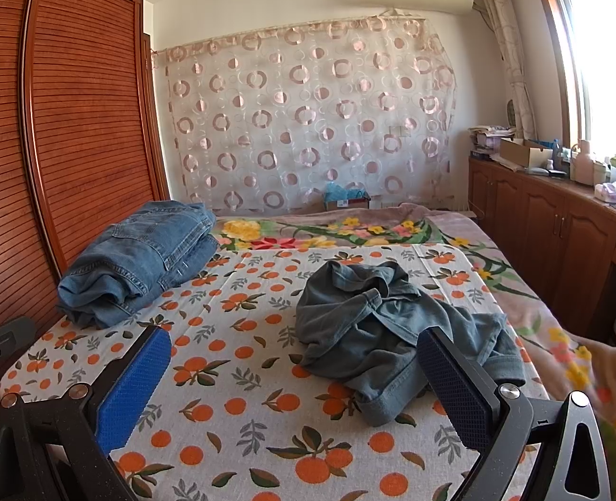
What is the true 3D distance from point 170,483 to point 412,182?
Around 216.7 centimetres.
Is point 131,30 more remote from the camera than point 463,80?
No.
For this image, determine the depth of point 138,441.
That's 14.9 centimetres.
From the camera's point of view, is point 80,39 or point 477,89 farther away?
Point 477,89, by depth.
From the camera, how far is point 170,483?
Maybe 12.2 centimetres.
